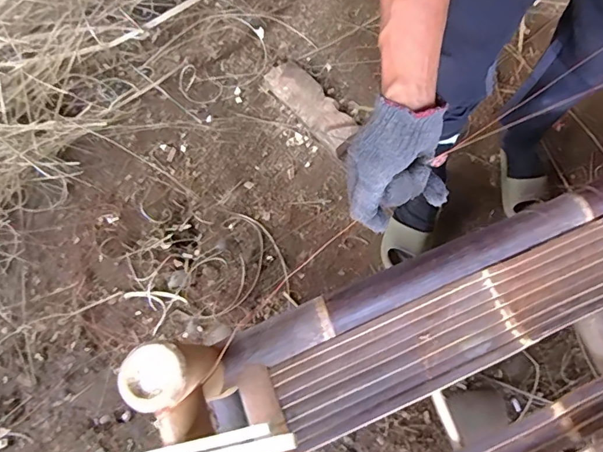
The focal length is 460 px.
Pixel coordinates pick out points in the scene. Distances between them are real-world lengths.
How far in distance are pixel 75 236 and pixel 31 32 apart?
1.785ft

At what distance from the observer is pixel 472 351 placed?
0.67 m

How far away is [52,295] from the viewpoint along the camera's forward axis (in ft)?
3.71

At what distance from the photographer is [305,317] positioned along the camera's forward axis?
71.4 centimetres

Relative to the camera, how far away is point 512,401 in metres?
0.93

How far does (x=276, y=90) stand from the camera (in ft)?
3.97

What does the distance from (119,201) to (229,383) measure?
0.66 meters

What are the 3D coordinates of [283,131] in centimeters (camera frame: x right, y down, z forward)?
(-4.3, -25.0, 120.3)

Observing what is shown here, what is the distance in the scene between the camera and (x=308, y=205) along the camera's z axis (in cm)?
113.1

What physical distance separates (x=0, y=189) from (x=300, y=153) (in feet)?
2.36

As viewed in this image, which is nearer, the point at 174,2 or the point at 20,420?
the point at 20,420

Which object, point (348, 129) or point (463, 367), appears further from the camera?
point (348, 129)

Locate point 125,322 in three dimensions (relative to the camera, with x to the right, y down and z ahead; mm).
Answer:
(-383, 211, 1099)

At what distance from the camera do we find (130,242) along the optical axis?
1150 millimetres

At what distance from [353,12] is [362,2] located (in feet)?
0.14

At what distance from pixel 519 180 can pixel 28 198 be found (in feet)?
3.88

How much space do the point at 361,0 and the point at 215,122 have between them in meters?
0.55

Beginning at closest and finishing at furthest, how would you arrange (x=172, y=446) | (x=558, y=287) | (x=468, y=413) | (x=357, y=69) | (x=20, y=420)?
(x=172, y=446) → (x=558, y=287) → (x=468, y=413) → (x=20, y=420) → (x=357, y=69)

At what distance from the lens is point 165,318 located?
108.2 cm

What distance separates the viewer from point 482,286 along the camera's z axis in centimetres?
69.6

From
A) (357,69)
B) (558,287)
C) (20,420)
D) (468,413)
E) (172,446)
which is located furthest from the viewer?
(357,69)

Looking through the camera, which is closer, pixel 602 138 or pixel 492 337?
pixel 492 337

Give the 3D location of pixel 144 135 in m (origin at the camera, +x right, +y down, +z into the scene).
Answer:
(-0.401, -0.240, 1.250)
